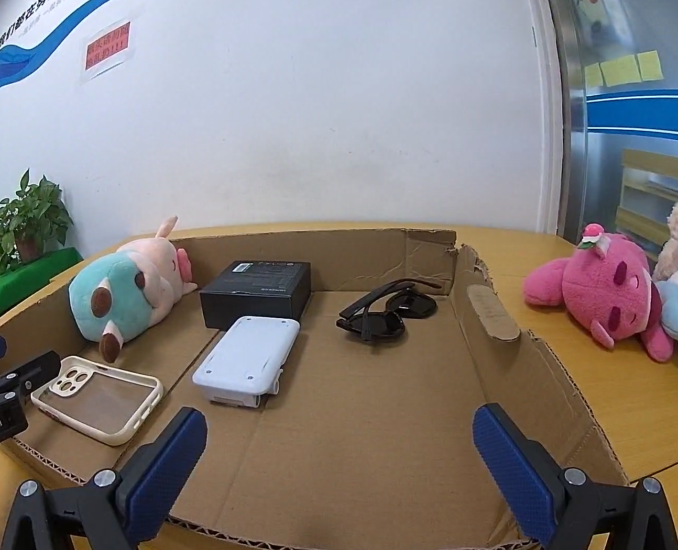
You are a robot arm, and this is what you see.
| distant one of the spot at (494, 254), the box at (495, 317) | the spot at (494, 254) |
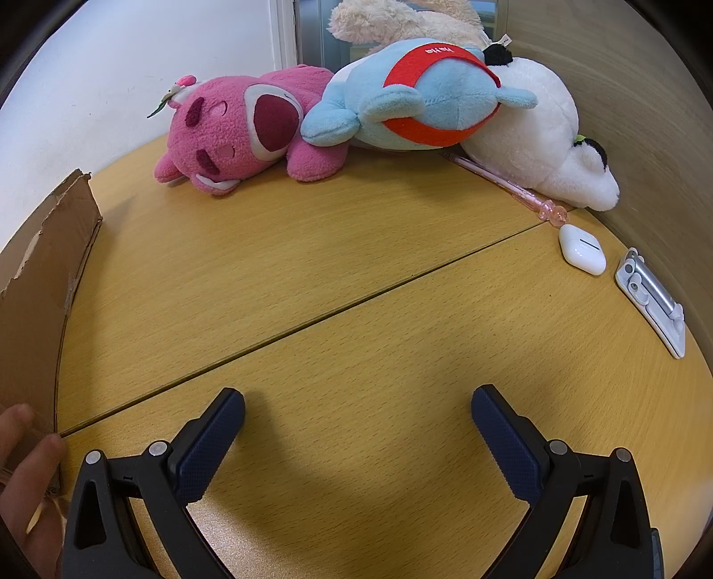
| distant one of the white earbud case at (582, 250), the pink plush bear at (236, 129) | the pink plush bear |
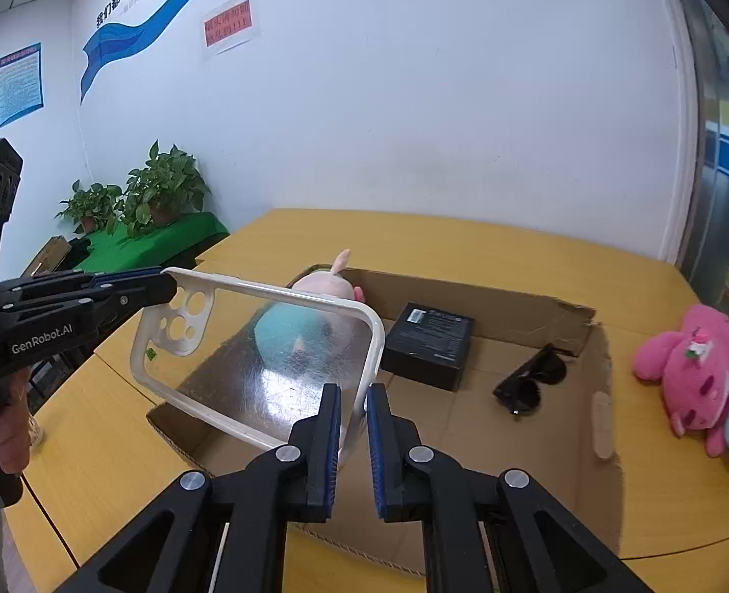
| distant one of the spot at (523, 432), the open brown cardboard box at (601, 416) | the spot at (523, 432) |
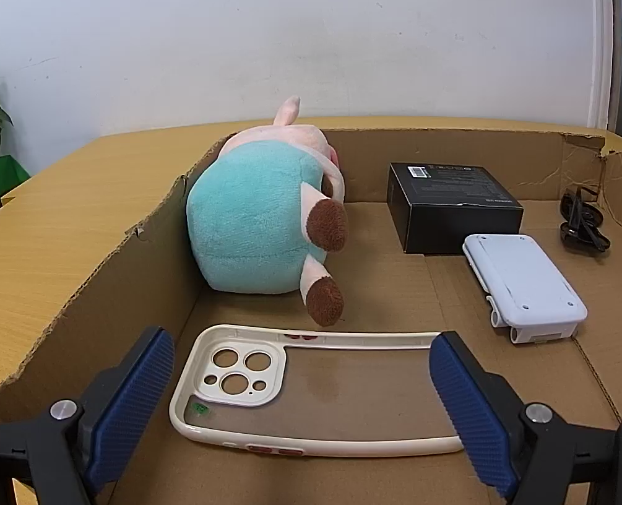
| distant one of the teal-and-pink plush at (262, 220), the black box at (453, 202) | the black box |
